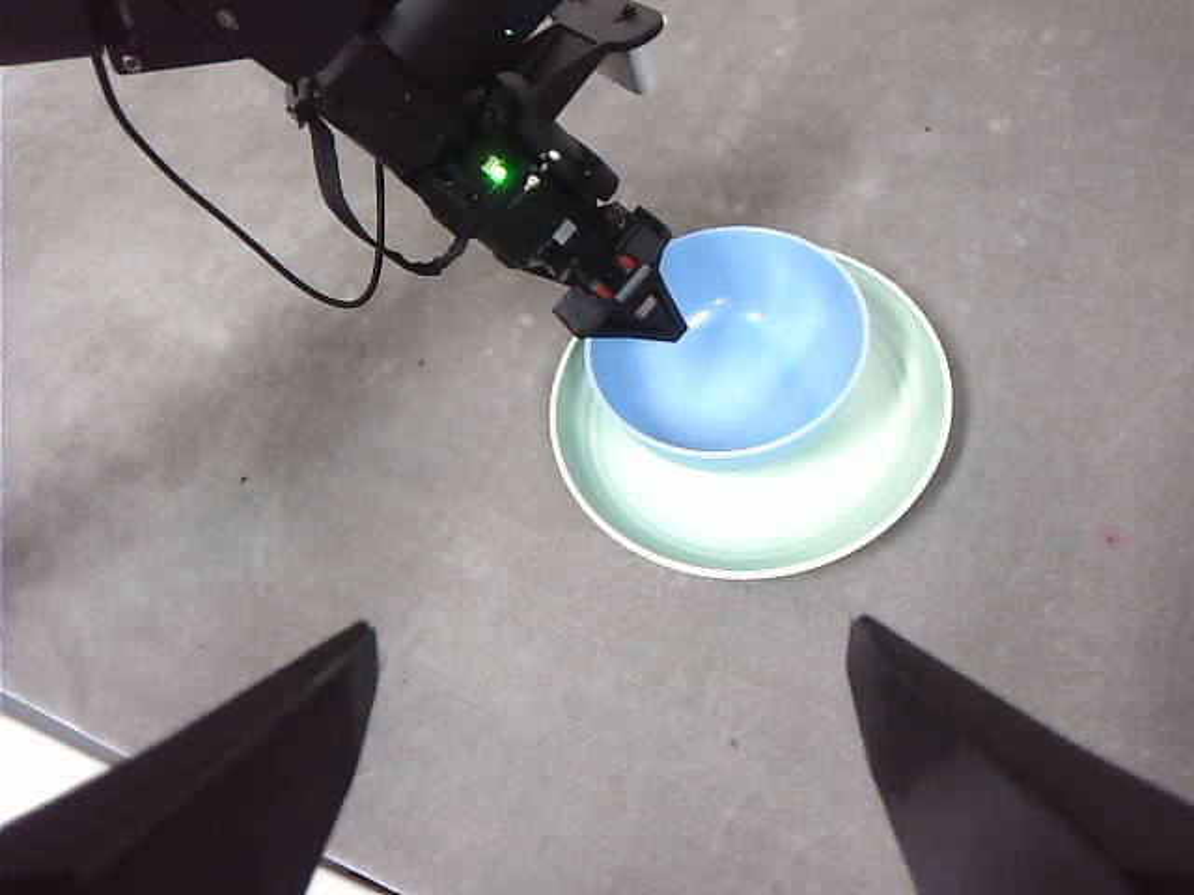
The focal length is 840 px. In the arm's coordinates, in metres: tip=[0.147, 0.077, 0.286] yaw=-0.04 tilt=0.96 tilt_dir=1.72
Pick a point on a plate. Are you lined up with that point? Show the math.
Plate: at (784, 513)
Going straight down, the gripper lands at: (773, 864)
Offset right in the picture ≈ 0.021 m
Offset up in the picture ≈ 0.154 m
Picture right, in the arm's axes = (cos(yaw), sin(yaw)) = (cos(-0.04), sin(-0.04)) = (0.999, -0.040)
Picture up, in the arm's axes = (-sin(yaw), cos(yaw)) = (0.040, 0.999)
Move = offset right × picture right + offset up × picture up = 0.021 × (0.999, -0.040) + 0.154 × (0.040, 0.999) = (0.027, 0.153) m
Goal = tip + move = (0.147, 0.077) + (0.027, 0.153) = (0.174, 0.230) m
Distance to move = √(0.027² + 0.153²) = 0.155 m
Lined up (within 0.02 m)? 0.155 ≥ 0.02, so no
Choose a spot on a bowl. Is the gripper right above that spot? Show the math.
Bowl: at (737, 345)
Going straight down, the gripper lands at: (773, 864)
Offset right in the picture ≈ 0.006 m (measured in the arm's xy plane; from this camera angle, the point appears left of the landing spot)
Offset up in the picture ≈ 0.258 m
Picture right, in the arm's axes = (cos(yaw), sin(yaw)) = (cos(-0.04), sin(-0.04)) = (0.999, -0.040)
Picture up, in the arm's axes = (-sin(yaw), cos(yaw)) = (0.040, 0.999)
Move = offset right × picture right + offset up × picture up = 0.006 × (0.999, -0.040) + 0.258 × (0.040, 0.999) = (0.016, 0.258) m
Goal = tip + move = (0.147, 0.077) + (0.016, 0.258) = (0.163, 0.335) m
Distance to move = √(0.016² + 0.258²) = 0.258 m
Lined up (within 0.02 m)? 0.258 ≥ 0.02, so no
